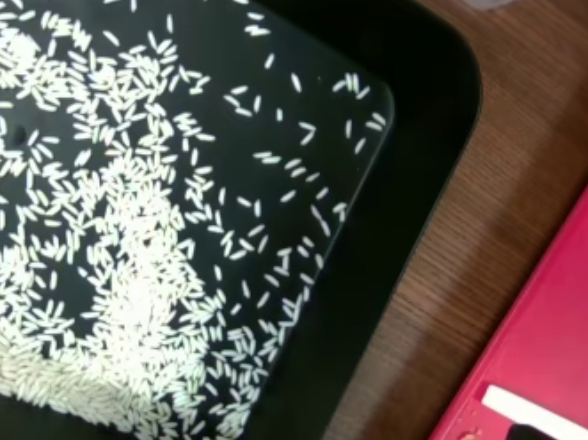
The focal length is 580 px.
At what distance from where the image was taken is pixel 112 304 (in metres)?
0.202

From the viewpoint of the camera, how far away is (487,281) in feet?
0.835

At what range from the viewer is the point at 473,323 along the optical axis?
25.4cm

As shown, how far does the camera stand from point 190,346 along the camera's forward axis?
0.697ft

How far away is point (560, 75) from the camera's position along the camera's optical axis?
25.9cm

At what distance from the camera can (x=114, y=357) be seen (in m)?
0.204

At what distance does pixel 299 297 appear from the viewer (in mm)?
225

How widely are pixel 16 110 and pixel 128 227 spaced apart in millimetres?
55

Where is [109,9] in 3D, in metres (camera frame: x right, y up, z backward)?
(-0.064, 0.073, -0.196)

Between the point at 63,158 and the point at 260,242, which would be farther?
the point at 260,242

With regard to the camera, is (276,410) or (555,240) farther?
(555,240)

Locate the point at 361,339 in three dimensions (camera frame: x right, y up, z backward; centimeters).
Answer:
(2.2, -4.0, -19.5)

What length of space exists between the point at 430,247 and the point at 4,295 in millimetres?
167

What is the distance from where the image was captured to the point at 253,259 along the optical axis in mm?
218

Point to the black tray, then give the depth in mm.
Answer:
(437, 91), 213 mm

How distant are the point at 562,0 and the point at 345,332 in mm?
168

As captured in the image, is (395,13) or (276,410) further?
(276,410)

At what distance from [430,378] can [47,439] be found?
0.155 meters
